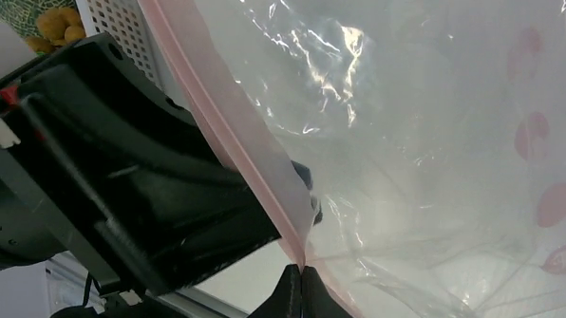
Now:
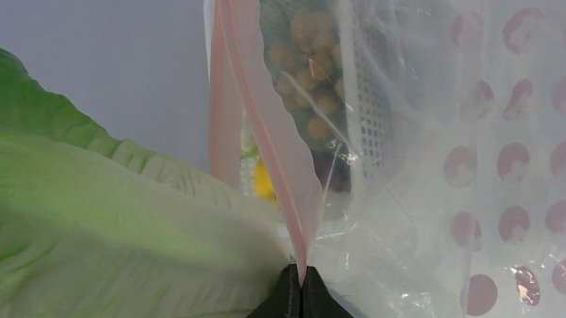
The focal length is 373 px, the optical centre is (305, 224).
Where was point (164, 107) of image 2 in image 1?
out of view
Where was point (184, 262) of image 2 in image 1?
out of view
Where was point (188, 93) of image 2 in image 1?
out of view
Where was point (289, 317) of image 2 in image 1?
on the gripper
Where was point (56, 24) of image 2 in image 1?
out of view
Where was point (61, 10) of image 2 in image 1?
out of view
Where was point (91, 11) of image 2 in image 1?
out of view
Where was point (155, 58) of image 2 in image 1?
out of view
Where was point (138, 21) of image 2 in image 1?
out of view
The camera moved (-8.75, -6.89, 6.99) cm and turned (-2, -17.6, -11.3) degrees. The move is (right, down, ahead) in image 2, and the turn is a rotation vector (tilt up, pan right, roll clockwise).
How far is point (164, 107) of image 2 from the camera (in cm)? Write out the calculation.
In image 1: out of view, so can't triangulate
Depth ≈ 59.8 cm
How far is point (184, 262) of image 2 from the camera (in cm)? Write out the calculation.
In image 1: out of view, so can't triangulate
Depth ≈ 14.1 cm
